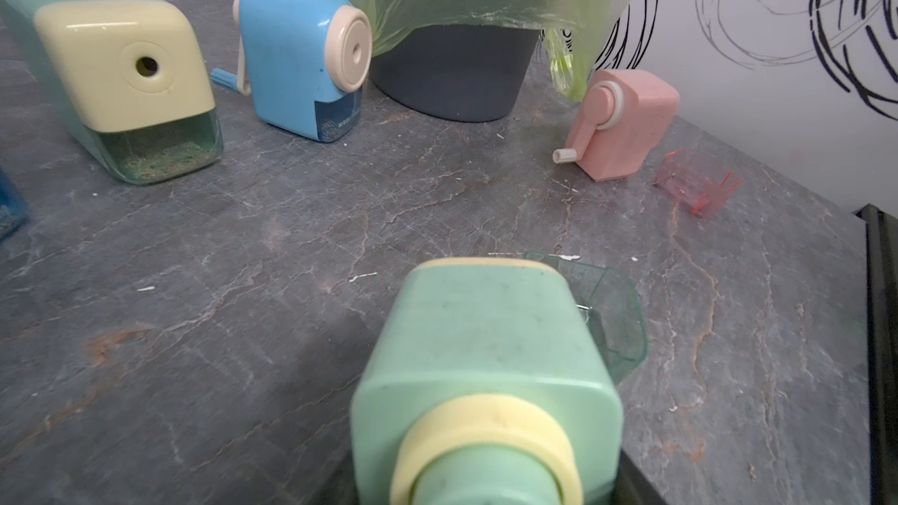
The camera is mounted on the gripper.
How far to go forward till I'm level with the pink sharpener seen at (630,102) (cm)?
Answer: 23.5 cm
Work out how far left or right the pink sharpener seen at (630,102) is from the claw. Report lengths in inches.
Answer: right: 4.6 in
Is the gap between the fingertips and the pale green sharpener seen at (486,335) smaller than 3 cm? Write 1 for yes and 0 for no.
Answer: 0
